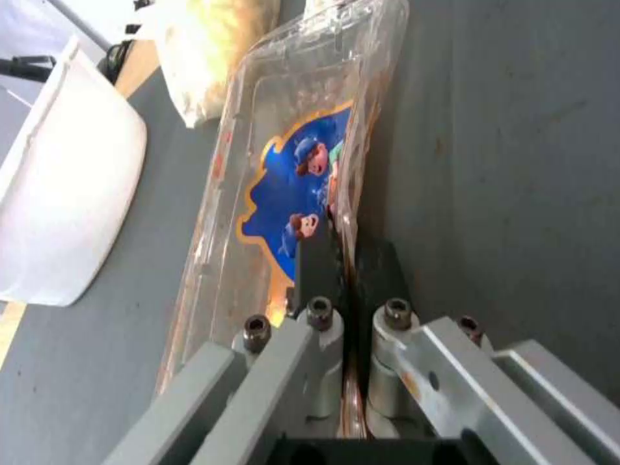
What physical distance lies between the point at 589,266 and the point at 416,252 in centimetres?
5.0

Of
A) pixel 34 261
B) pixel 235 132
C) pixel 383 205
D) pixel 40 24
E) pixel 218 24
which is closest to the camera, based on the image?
pixel 383 205

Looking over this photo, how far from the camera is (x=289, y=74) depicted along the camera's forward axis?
0.580 ft

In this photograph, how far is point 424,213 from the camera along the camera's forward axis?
0.124 metres

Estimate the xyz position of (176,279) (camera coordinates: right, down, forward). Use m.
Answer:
(-0.090, 0.024, 0.215)

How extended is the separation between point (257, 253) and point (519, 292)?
0.108 m

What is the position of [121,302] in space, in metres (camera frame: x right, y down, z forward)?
(-0.150, 0.042, 0.253)

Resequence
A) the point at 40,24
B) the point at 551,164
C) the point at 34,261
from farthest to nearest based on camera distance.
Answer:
the point at 40,24
the point at 34,261
the point at 551,164

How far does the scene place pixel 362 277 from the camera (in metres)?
0.106

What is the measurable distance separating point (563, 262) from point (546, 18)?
0.073m

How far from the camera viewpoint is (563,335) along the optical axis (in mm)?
87

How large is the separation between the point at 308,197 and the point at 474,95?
0.247ft

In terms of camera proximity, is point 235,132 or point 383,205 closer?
point 383,205

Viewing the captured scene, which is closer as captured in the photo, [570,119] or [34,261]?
[570,119]

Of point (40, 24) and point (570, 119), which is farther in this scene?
point (40, 24)

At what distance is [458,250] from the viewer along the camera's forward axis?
112mm

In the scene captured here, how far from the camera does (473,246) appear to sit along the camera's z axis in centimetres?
10.9

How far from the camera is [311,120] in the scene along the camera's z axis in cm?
16.0

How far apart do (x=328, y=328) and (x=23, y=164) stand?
11.38 inches

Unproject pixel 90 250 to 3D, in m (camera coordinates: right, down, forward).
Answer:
(-0.208, 0.013, 0.300)

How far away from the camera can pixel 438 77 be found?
0.457 ft

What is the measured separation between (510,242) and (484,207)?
13mm

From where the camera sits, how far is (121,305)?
25.1cm
